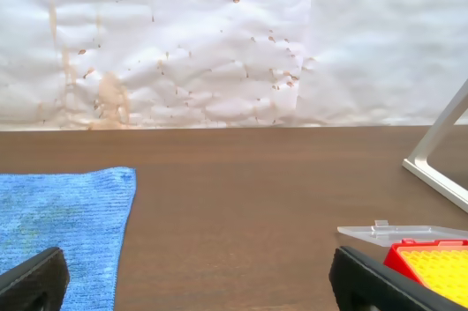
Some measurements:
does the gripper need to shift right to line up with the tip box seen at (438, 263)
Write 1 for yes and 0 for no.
1
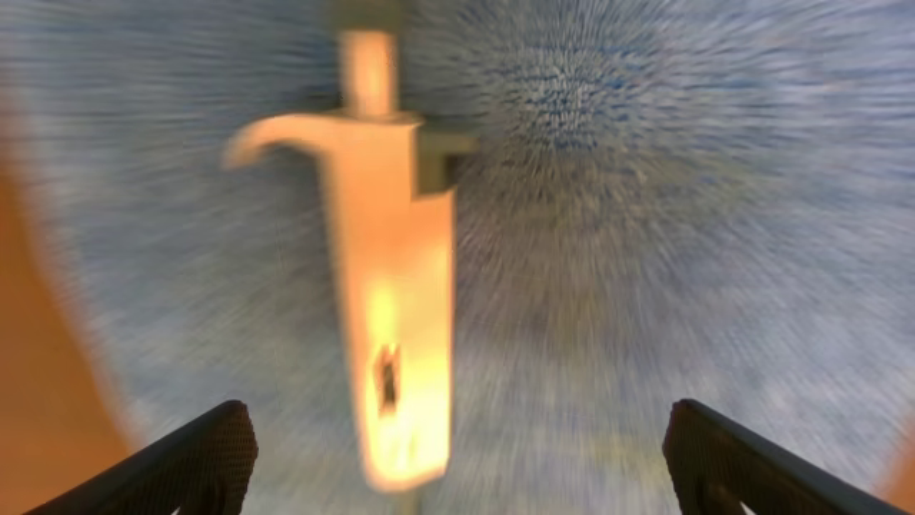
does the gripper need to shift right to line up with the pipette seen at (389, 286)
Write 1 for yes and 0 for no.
0
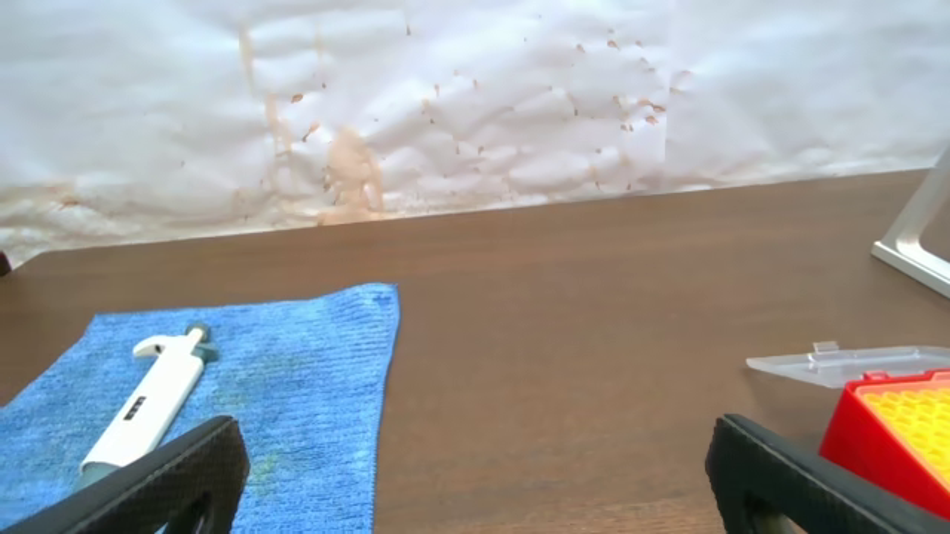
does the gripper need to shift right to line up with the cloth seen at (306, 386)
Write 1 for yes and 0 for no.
0
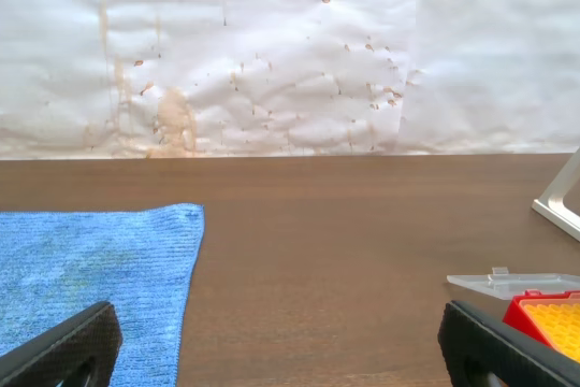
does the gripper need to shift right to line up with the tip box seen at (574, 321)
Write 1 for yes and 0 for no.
1
